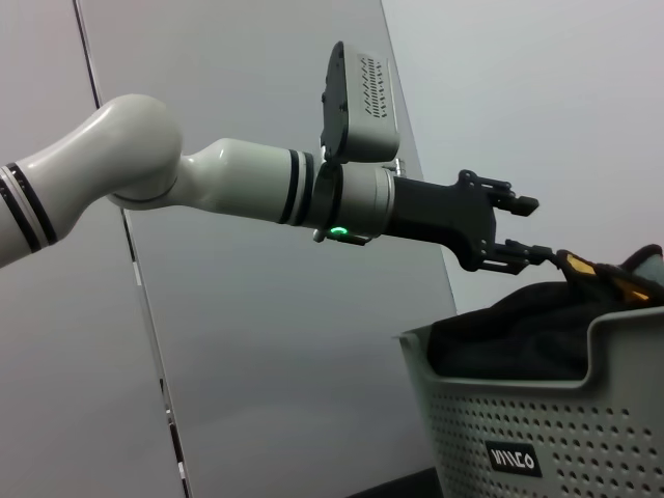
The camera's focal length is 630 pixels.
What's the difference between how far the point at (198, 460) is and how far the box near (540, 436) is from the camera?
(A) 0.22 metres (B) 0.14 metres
(A) 0.22 metres
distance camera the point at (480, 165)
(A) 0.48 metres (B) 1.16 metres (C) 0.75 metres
(C) 0.75 metres
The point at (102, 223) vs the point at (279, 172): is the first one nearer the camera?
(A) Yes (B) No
(B) No
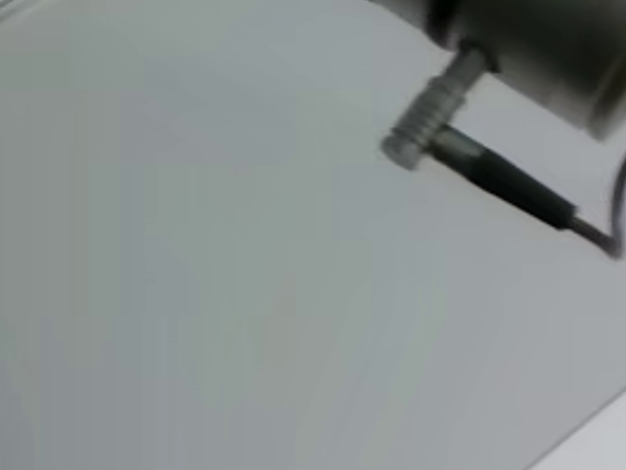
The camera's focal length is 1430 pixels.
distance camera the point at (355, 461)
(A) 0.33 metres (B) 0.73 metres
(B) 0.73 metres
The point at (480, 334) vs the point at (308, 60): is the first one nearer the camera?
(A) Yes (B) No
(B) No
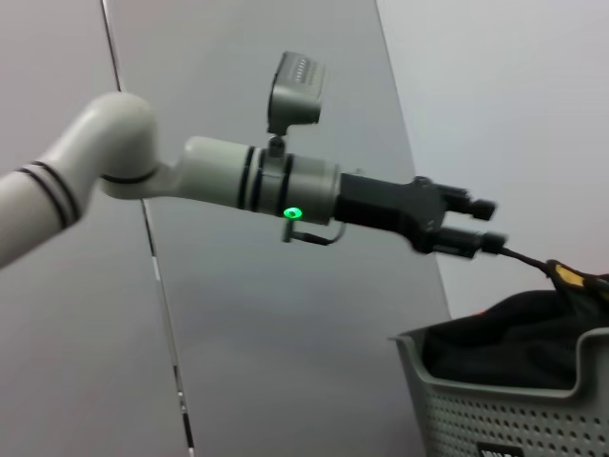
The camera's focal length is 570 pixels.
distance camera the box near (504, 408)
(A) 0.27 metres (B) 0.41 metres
(B) 0.41 metres
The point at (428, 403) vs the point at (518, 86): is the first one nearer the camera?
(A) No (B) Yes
(B) Yes
